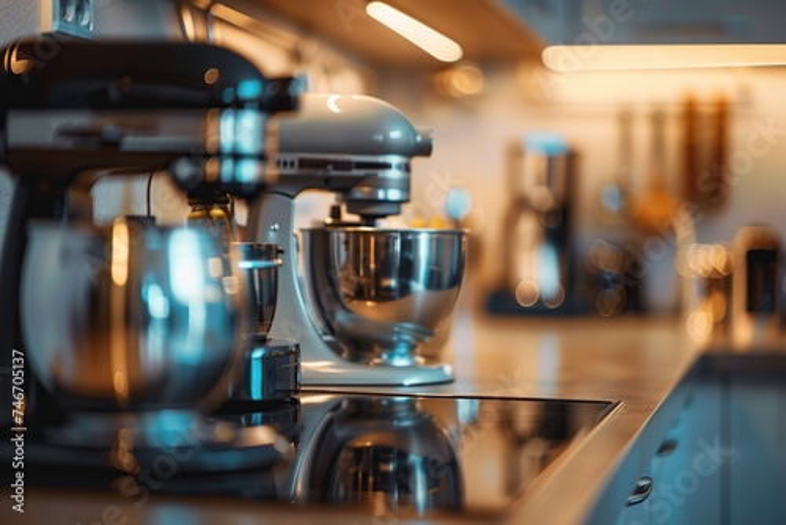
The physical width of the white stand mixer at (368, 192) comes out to 25 cm.
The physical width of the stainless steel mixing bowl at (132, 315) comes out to 20 cm.
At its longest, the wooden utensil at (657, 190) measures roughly 28 cm.
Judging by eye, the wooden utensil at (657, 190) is 346 cm from the camera.
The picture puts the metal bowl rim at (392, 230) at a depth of 180 cm.
